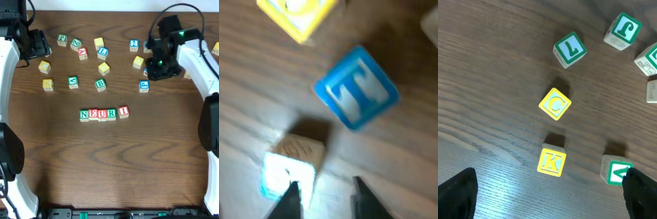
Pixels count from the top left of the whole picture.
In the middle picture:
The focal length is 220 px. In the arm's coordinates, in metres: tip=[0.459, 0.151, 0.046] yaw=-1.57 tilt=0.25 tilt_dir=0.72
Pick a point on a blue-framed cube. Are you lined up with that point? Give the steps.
Blue-framed cube: pixel (288, 173)
Where the gripper would land: (334, 151)
Offset right in the picture: about -0.023 m
Offset up in the picture: about -0.002 m
Picture right, in the arm's axes = (cos(yaw), sin(yaw)) = (cos(-1.57), sin(-1.57)) = (0.001, -1.000)
Picture up, in the arm's axes = (-sin(yaw), cos(yaw)) = (1.000, 0.001)
Move = offset right * picture right + offset up * picture up = -0.023 * (0.001, -1.000) + (-0.002) * (1.000, 0.001) = (-0.002, 0.023) m
Goal = tip + move = (0.459, 0.151) + (-0.002, 0.023) = (0.457, 0.174) m
Length of the move = sqrt((-0.002)^2 + 0.023^2) = 0.023 m
Lined up (within 0.02 m)? 0.023 >= 0.02, so no
